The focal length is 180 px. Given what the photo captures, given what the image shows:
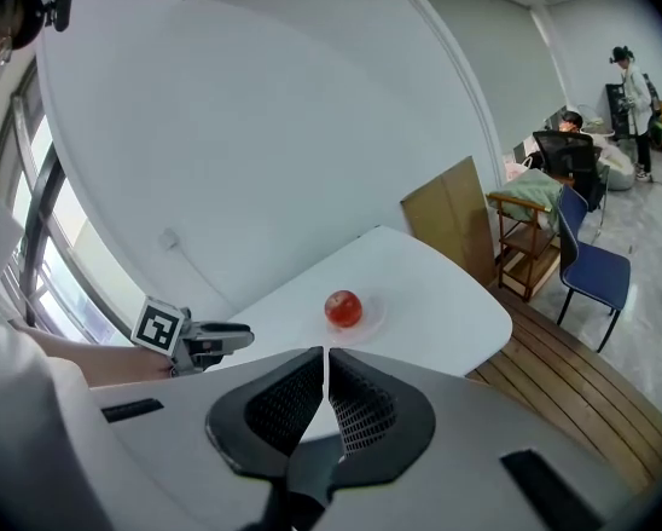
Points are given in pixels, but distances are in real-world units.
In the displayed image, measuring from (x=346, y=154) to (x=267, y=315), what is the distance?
0.75 meters

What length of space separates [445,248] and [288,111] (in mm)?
1099

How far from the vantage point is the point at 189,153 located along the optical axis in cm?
57.6

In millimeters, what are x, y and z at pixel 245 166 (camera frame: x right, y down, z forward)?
(-356, -412, 659)

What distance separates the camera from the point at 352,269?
57.8 cm

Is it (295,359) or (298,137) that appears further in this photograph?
(298,137)

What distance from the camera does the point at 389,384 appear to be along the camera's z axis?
67 millimetres

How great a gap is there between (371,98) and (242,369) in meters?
1.02

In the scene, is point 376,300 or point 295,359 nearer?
point 295,359

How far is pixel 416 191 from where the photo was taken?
2.825 ft

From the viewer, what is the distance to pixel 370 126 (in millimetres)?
699

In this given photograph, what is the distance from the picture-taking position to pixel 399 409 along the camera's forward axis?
0.05 m

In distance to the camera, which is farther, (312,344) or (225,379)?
(312,344)

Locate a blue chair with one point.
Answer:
(597, 272)

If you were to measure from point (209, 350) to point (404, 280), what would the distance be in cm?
41.1

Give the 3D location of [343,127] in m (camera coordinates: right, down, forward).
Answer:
(0.058, -0.604, 0.681)

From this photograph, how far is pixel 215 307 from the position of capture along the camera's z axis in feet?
2.82

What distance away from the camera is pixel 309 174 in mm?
731
